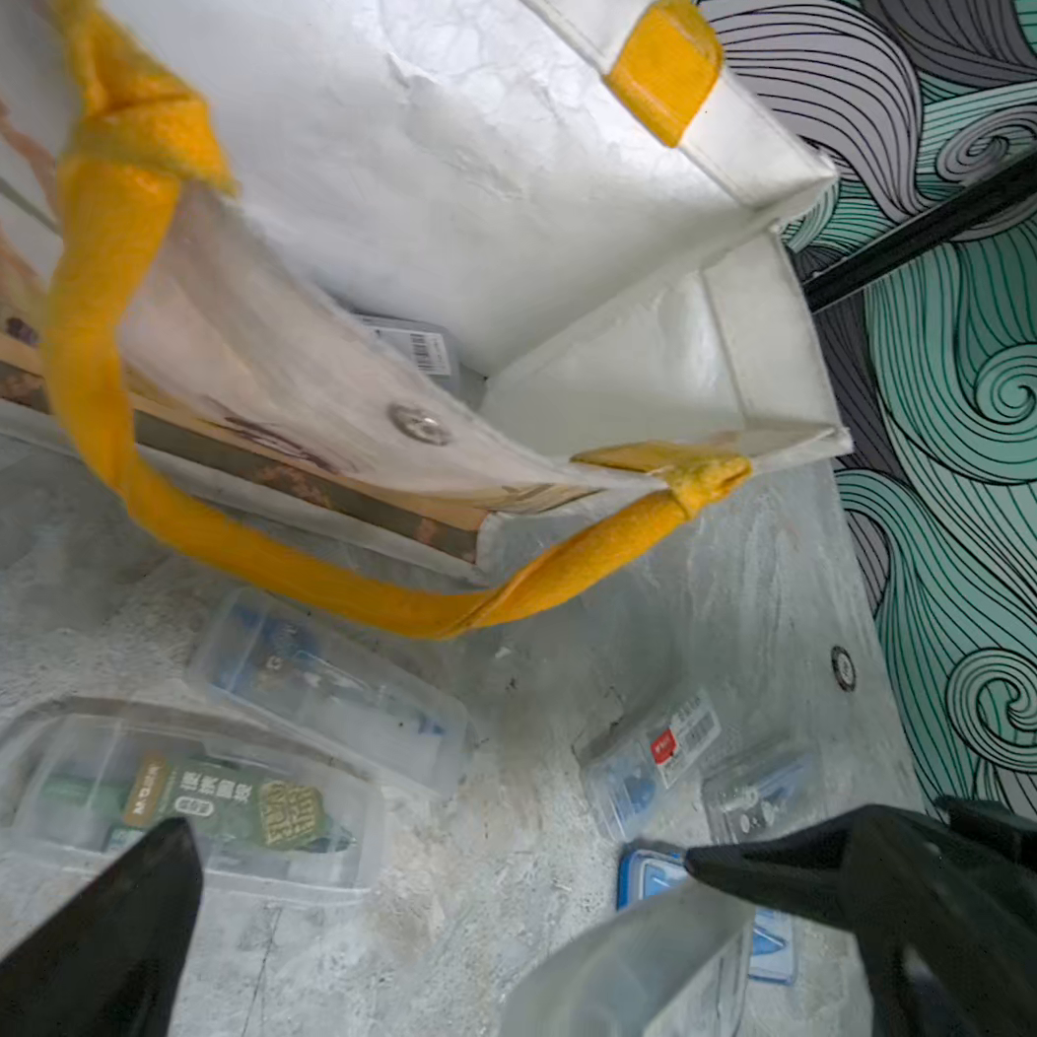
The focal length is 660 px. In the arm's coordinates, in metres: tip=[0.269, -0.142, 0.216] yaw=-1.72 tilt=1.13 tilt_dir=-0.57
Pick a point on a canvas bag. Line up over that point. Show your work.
Canvas bag: pixel (409, 111)
Where the gripper would land: (137, 843)
Error right in the image ≈ -0.001 m
Error up in the image ≈ 0.219 m
Image right, in the arm's axes = (cos(yaw), sin(yaw)) = (cos(-1.72), sin(-1.72)) = (-0.149, -0.989)
Image up, in the arm's axes = (-sin(yaw), cos(yaw)) = (0.989, -0.149)
Move = error right × image right + error up × image up = -0.001 × (-0.149, -0.989) + 0.219 × (0.989, -0.149) = (0.217, -0.032) m
New position = tip + move = (0.269, -0.142) + (0.217, -0.032) = (0.486, -0.174) m
Length of the move = √(0.217² + (-0.032)²) = 0.219 m
Already lined up (within 0.02 m)? 0.219 ≥ 0.02, so no
